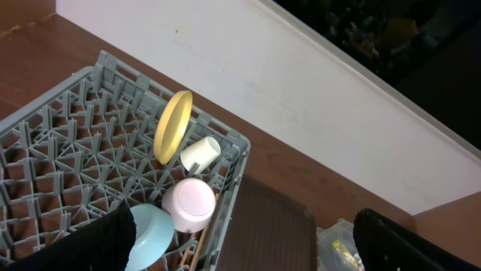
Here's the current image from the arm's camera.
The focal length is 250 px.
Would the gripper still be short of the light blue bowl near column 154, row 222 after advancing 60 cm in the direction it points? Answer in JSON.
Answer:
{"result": false}
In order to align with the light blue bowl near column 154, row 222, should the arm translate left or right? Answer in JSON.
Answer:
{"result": "left"}
